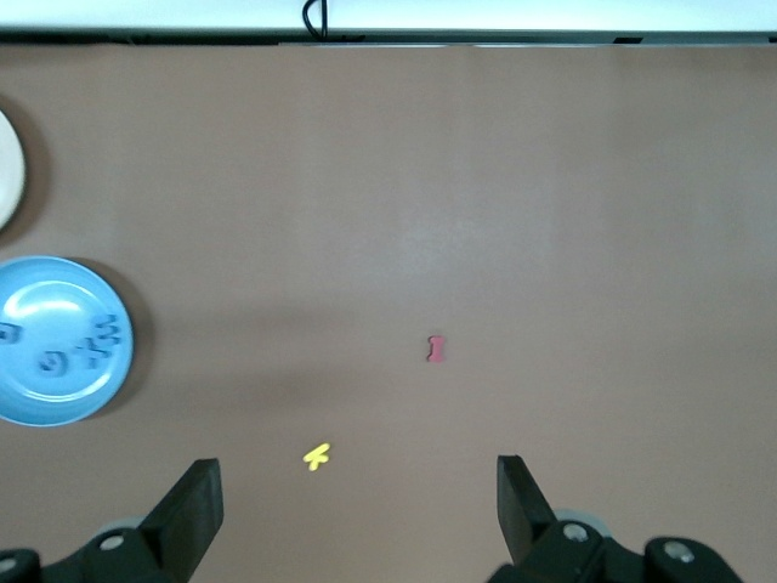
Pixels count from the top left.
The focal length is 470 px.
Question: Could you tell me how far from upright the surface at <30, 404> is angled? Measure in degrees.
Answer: Approximately 61 degrees.

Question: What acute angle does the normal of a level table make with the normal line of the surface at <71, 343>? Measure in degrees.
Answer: Approximately 4 degrees.

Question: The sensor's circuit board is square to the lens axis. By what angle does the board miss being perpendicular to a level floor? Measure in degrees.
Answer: Approximately 86 degrees.

